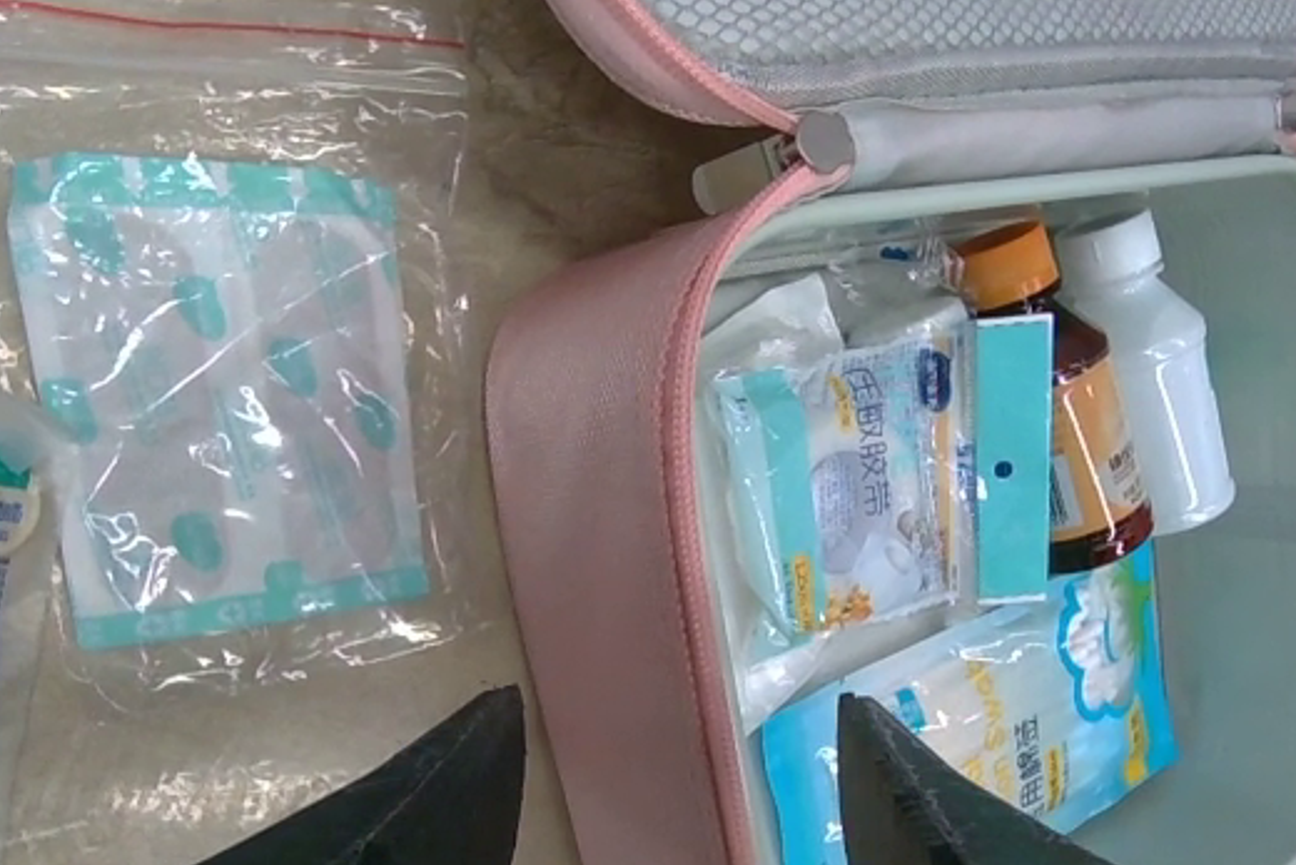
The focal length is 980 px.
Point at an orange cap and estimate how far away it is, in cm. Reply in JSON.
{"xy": [1010, 267], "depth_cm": 26.3}
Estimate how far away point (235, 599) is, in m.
0.191
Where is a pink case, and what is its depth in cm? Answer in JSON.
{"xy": [596, 355], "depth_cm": 17.4}
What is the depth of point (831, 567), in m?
0.235
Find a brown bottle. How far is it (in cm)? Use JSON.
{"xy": [1100, 509], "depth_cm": 28.1}
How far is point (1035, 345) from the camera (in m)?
0.248
